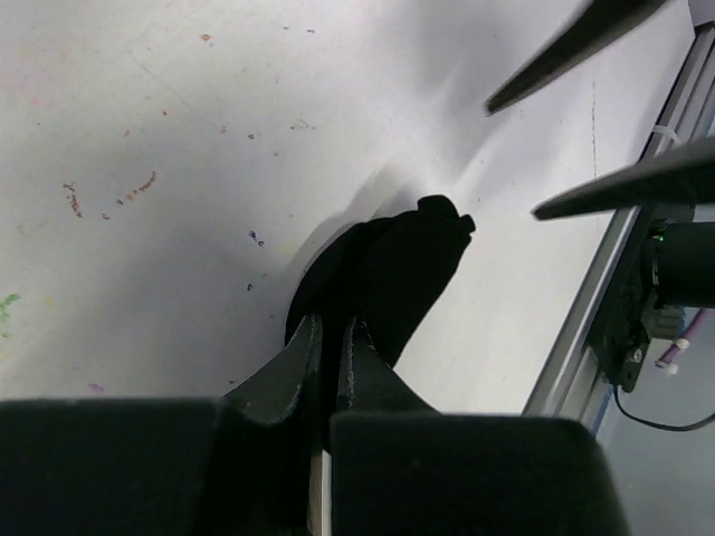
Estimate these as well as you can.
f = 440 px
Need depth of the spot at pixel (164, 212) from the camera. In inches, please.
5.0
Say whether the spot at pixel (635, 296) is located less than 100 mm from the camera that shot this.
no
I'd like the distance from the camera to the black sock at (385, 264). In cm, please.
15.0
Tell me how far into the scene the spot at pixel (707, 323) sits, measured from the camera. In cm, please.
44.5
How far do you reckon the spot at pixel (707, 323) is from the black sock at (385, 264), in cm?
46.2
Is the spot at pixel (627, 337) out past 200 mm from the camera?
yes
